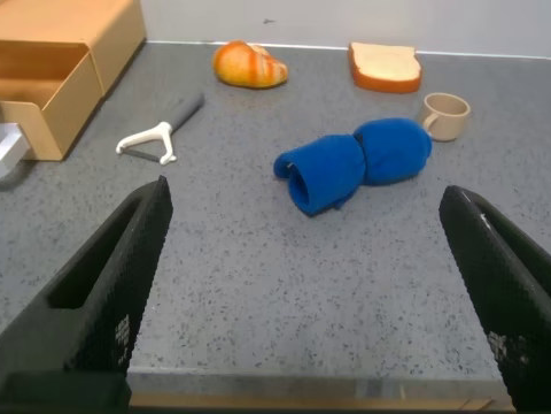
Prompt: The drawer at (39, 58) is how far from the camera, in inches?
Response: 18.5 in.

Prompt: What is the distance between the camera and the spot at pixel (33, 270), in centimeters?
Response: 30.2 cm.

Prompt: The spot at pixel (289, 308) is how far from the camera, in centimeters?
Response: 28.5 cm.

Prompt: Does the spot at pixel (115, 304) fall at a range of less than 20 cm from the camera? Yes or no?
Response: Yes.

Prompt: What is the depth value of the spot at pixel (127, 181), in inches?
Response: 15.1 in.

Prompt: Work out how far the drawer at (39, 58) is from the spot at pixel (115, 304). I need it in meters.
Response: 0.513 m.

